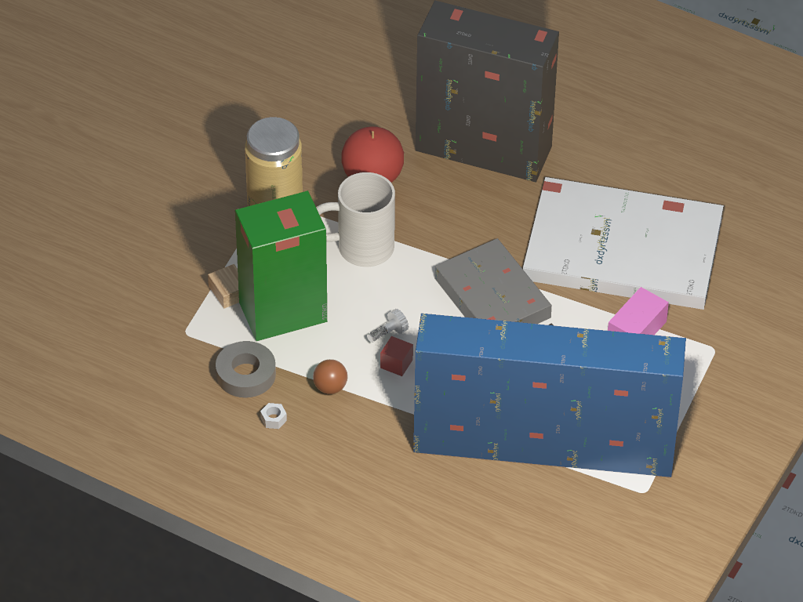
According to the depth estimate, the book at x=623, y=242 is 384 cm from the camera.
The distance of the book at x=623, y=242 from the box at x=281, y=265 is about 43 cm.
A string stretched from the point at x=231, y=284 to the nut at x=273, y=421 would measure 20 cm.
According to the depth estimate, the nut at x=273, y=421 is 367 cm from the camera.
